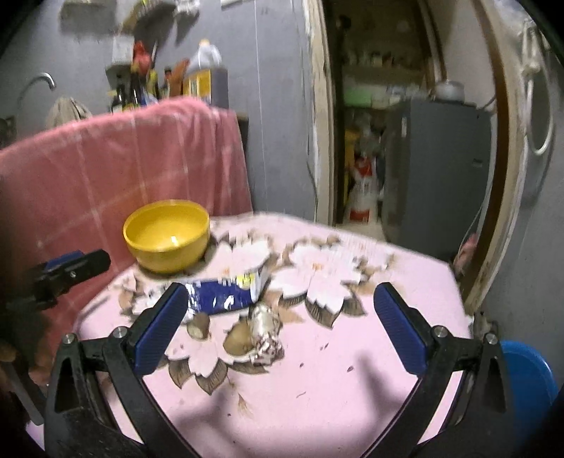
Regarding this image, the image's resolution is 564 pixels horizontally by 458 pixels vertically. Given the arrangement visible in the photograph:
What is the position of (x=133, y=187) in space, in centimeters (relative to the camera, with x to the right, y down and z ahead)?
(-23.2, -5.8, 28.7)

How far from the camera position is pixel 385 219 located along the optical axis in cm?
127.7

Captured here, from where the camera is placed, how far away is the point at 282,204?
27.40 inches

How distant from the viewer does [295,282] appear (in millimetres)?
237

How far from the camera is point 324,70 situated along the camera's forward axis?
19.46 inches

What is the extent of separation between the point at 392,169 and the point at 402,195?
0.238 metres

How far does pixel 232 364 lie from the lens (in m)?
0.159

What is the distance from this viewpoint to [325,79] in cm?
50.3

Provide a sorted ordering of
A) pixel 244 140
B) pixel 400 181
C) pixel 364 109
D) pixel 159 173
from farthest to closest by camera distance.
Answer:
1. pixel 364 109
2. pixel 400 181
3. pixel 244 140
4. pixel 159 173

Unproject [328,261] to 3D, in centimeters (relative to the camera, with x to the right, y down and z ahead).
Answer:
(6.0, 4.4, 25.0)

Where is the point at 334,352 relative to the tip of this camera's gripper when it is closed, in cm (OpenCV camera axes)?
(4.7, 7.4, 2.9)

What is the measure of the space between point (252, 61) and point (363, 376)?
2.458ft

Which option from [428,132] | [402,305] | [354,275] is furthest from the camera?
[428,132]

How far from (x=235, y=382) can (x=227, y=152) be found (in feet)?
1.596

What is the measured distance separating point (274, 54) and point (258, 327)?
67.8 cm

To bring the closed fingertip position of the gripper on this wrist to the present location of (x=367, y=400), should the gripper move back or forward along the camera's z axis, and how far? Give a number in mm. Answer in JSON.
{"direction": "back", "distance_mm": 20}

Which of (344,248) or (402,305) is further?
(344,248)

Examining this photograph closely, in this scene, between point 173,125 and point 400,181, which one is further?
point 400,181

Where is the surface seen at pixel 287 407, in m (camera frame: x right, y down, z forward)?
(0.007, 0.136, 0.117)

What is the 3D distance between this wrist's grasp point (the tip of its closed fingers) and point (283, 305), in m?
0.101

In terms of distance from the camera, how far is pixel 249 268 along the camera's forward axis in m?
0.272

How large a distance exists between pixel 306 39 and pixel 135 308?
2.397ft

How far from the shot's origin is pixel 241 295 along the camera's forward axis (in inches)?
8.98

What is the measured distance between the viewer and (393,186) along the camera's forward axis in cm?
110.2

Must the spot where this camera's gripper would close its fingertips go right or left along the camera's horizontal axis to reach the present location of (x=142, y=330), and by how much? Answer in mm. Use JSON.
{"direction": "left", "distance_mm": 53}

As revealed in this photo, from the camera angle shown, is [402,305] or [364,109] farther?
[364,109]

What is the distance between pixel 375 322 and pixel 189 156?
0.411 meters
